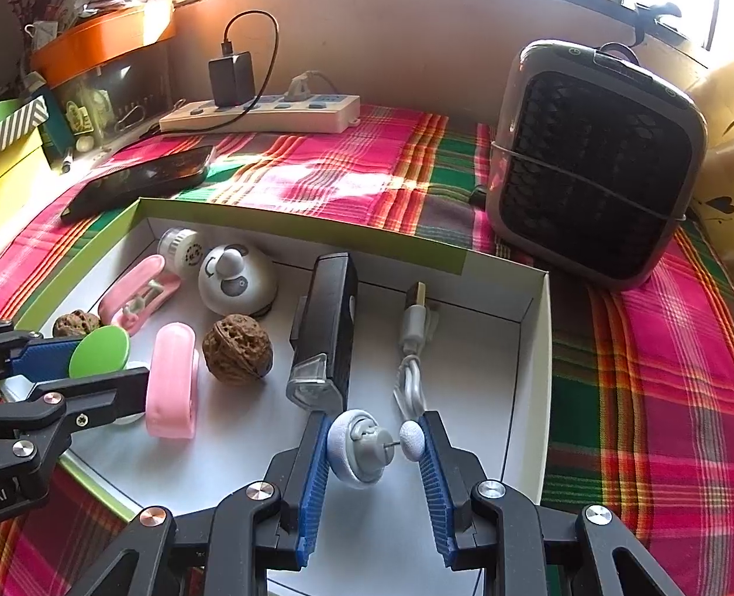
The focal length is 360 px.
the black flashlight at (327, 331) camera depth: 130 millimeters
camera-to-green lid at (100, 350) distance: 117 millimeters
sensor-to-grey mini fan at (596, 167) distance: 147 millimeters
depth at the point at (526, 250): 201 millimeters
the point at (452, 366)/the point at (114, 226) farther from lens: The point at (114, 226)
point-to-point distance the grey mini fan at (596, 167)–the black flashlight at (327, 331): 153 millimeters
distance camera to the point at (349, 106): 350 millimeters
